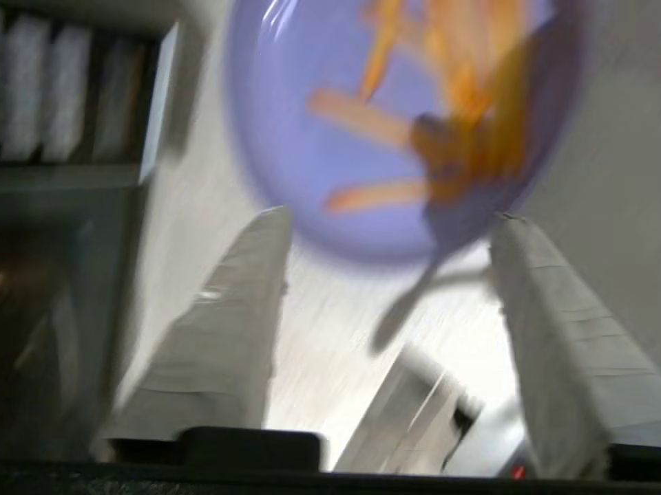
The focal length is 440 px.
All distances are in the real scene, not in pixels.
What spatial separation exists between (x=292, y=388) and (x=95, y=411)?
0.211 metres

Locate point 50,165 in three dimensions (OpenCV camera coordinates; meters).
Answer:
(-0.163, -0.048, 0.263)

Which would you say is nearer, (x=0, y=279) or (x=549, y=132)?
(x=549, y=132)

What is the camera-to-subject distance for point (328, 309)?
0.978 feet

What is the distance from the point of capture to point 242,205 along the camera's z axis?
0.330 metres

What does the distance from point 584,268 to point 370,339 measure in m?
0.134

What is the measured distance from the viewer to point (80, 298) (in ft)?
1.164

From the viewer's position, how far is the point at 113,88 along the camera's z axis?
26.7 cm

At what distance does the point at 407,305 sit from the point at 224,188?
6.55 inches

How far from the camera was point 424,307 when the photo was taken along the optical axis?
255 millimetres

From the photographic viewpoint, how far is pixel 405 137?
9.65 inches

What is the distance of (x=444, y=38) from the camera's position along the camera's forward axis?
8.64 inches

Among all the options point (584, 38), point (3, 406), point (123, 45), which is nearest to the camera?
point (584, 38)

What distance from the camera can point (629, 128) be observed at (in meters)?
0.181

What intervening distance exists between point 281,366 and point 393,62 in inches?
8.82

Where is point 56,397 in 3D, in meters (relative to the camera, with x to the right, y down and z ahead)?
(-0.231, 0.127, 0.379)

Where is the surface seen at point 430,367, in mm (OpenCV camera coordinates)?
(59, 71, 260)

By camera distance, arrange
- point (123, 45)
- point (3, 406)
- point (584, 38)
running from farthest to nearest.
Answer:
point (3, 406)
point (123, 45)
point (584, 38)

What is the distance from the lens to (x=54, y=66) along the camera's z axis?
0.236m

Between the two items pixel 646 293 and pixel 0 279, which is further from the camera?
pixel 0 279

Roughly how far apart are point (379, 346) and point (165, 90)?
0.216m

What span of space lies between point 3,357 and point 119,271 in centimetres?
9.8

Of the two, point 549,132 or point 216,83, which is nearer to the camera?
point 549,132
